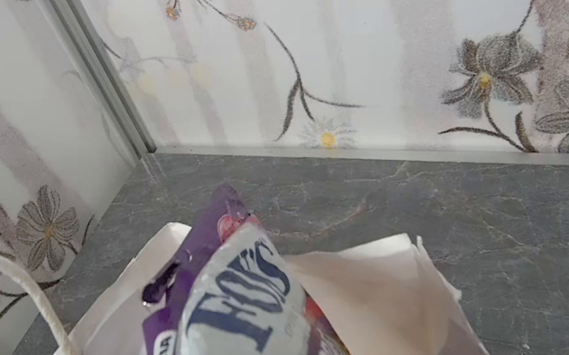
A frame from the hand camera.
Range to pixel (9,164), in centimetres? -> 56.7 cm
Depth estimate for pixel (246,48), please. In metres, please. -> 0.607 m
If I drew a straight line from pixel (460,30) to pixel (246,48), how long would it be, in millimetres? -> 242 mm
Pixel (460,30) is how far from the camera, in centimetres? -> 52.3 cm
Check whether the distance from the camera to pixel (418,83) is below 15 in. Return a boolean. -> False
